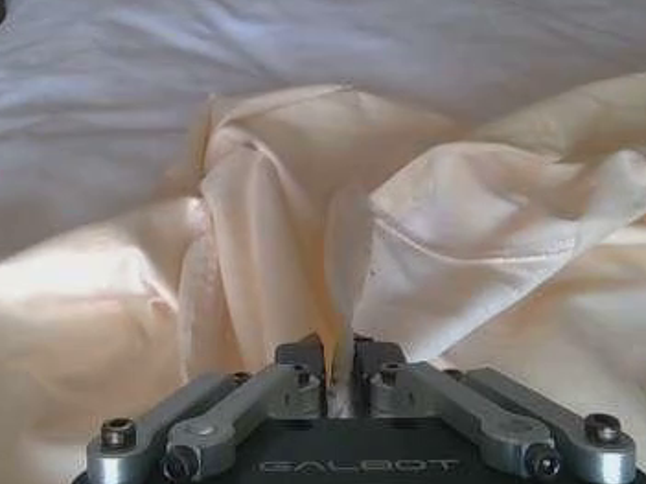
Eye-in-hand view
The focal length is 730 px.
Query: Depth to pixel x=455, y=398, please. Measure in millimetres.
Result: ~156 millimetres
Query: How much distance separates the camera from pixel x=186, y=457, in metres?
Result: ~0.131 metres
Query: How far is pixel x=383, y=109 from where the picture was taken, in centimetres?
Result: ~42.7 centimetres
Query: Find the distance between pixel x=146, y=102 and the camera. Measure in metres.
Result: ~0.481 metres
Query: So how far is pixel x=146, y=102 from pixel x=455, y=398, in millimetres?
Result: ~379 millimetres
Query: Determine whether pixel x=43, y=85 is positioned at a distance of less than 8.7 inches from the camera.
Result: No
